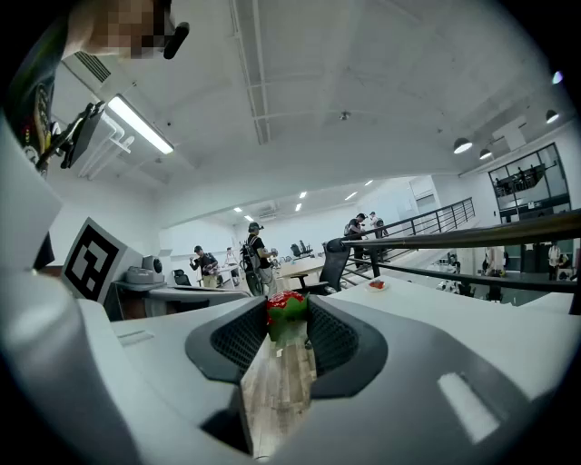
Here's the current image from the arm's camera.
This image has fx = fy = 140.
Is the distance from the camera to the point at (319, 180) smaller than the distance from the camera to the red strawberry at (285, 309)? Reply YES or NO.
NO

By what amount is the point at (225, 186) deeper than the point at (338, 311) in m? A rough figure will do.
roughly 2.5 m

From this vantage point, how far off is the plate at (376, 284) in m? A rough figure will do.
roughly 0.7 m

Estimate the distance between the camera and the point at (242, 157). (in m) A rough figure will do.
roughly 2.6 m

